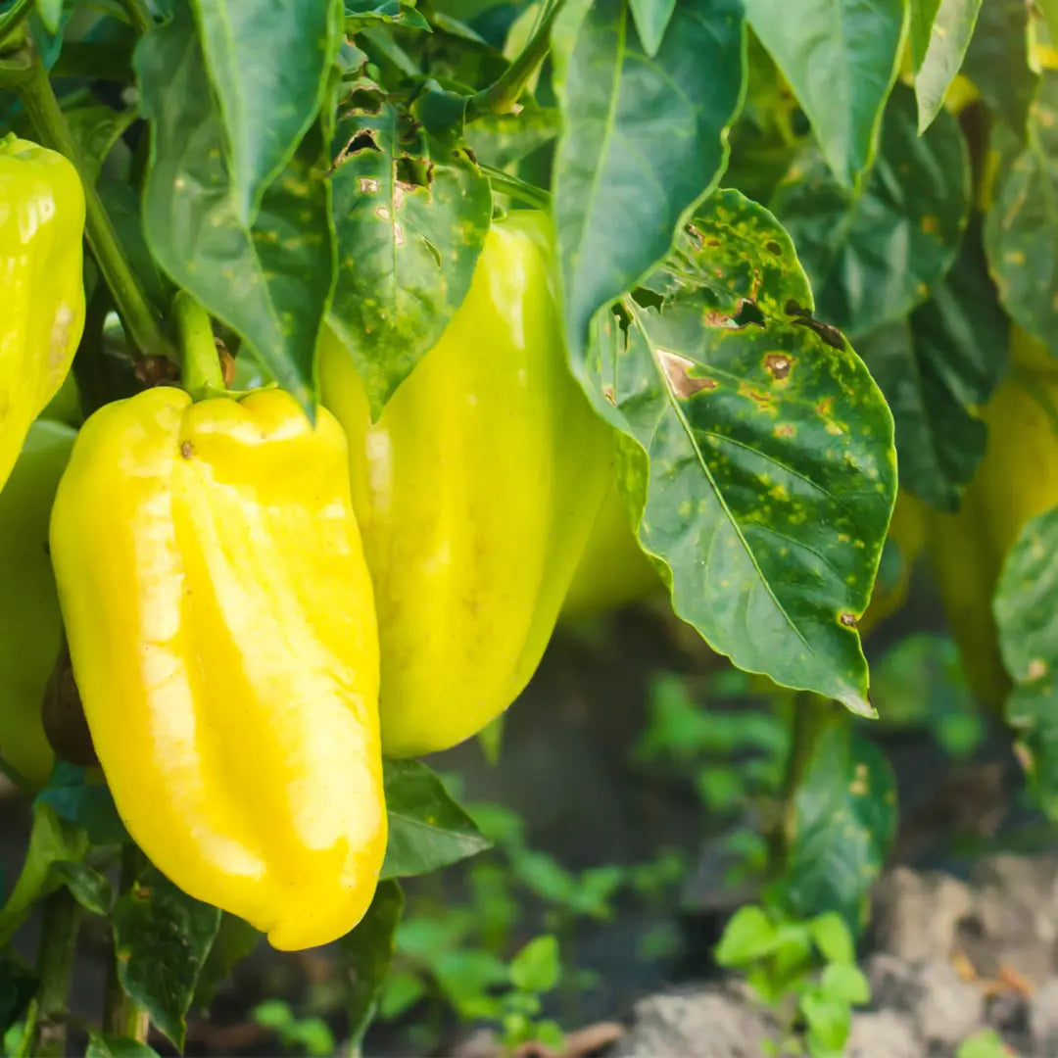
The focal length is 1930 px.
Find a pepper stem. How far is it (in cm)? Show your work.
Position in the image: (197, 348)
Edge pixels: (184, 290), (208, 396)
Apparent size = sqrt((208 - 184)^2 + (396 - 290)^2) = 109 px
Real size ≈ 2.3 cm
Distance from the camera = focal length * real size / apparent size = 1930 * 2.3 / 109 = 40.7 cm
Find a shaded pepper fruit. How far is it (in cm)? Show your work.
Position in the image: (228, 653)
Edge pixels: (169, 392), (296, 946)
Apparent size = sqrt((296 - 169)^2 + (946 - 392)^2) = 568 px
Real size ≈ 11.6 cm
Distance from the camera = focal length * real size / apparent size = 1930 * 11.6 / 568 = 39.4 cm
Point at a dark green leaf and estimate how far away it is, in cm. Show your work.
Position in the image: (752, 454)
Edge pixels: (701, 209), (811, 687)
Apparent size = sqrt((811 - 701)^2 + (687 - 209)^2) = 490 px
Real size ≈ 11.0 cm
Distance from the camera = focal length * real size / apparent size = 1930 * 11.0 / 490 = 43.3 cm
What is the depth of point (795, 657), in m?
0.418
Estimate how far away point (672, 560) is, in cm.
42.3
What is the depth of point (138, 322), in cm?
42.6
